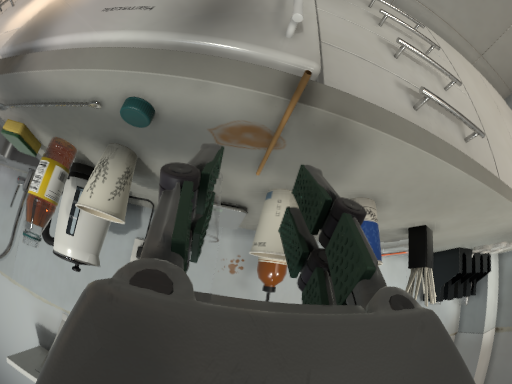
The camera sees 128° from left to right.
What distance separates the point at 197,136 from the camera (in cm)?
27.2

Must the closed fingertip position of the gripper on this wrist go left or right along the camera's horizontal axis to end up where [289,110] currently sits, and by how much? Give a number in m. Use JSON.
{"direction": "right", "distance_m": 0.031}

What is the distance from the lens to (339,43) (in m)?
0.303

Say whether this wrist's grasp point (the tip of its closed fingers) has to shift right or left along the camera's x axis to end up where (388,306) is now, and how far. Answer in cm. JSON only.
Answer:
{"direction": "right", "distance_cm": 3.2}

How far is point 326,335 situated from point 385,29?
0.623m

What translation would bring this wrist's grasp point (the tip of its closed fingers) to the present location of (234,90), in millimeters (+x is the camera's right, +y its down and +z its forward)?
(-18, -99, 63)

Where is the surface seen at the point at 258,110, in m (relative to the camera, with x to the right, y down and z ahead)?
(0.002, -0.079, 0.214)

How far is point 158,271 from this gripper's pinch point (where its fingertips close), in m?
0.092

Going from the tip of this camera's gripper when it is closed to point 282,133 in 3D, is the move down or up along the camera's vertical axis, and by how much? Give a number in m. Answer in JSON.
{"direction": "up", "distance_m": 0.071}

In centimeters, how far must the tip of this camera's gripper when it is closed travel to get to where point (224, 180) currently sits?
26.8

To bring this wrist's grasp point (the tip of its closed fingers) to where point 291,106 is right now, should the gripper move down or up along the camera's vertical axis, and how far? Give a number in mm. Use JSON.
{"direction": "up", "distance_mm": 84}

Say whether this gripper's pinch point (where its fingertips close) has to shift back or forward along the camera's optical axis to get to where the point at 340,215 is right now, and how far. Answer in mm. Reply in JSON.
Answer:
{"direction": "back", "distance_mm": 39}

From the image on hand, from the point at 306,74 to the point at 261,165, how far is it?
0.164m

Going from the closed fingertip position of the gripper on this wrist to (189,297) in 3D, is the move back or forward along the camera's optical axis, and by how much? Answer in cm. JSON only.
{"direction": "back", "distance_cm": 9.3}

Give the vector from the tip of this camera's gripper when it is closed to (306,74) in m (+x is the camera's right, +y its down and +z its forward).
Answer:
(0.039, -0.097, 0.027)

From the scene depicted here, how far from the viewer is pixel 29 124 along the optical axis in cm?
26.8

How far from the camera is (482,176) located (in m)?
0.243

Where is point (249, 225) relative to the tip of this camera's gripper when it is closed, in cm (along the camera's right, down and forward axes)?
(-1.9, 9.4, 56.0)

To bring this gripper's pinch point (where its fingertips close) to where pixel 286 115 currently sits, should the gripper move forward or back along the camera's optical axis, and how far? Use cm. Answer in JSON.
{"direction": "forward", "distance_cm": 7.7}
